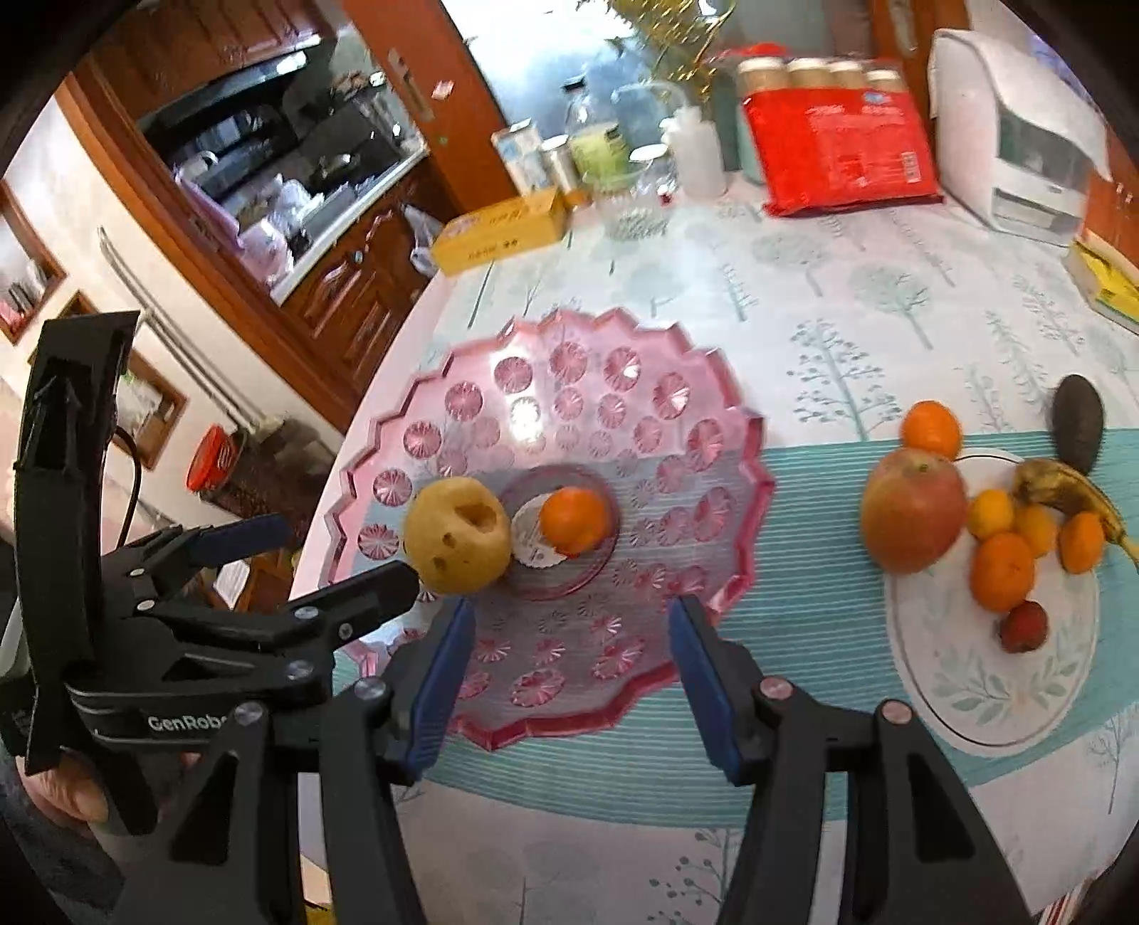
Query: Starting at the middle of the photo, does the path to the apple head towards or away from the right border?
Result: towards
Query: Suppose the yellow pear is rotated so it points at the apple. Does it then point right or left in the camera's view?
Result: right
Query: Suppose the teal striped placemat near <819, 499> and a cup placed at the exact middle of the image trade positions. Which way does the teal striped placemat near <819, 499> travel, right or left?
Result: left
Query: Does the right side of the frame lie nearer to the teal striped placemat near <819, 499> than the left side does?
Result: yes
